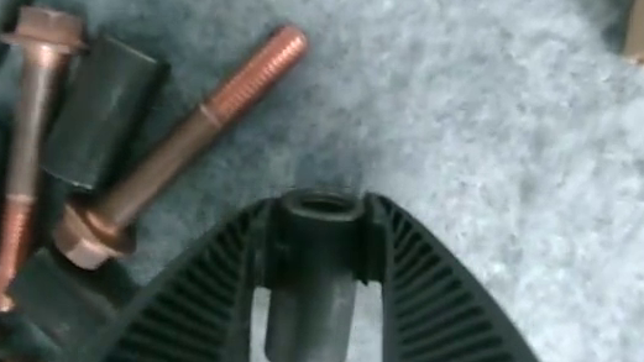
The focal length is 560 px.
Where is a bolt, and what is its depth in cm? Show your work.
Pixel: (188, 141)
Endpoints: (64, 255), (283, 75)
Span in pixels = sqrt((283 - 64)**2 + (255 - 75)**2) = 283 px
Physical span ~ 6.3 cm
Depth = focal length * physical span / span in pixels = 560 * 6.3 / 283 = 12.5 cm
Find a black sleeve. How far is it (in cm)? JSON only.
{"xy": [312, 288], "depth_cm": 11.1}
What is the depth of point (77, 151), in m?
0.125
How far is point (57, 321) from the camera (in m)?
0.125
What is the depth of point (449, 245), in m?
0.131
